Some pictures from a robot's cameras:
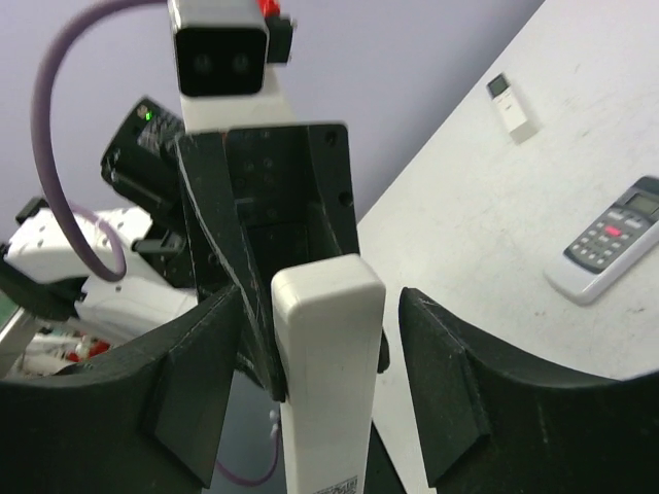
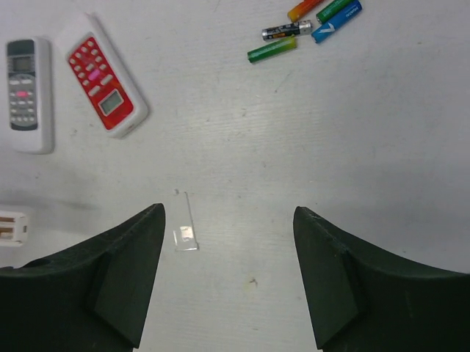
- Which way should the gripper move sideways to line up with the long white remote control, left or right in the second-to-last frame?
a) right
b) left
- a
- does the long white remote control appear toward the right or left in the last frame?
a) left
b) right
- a
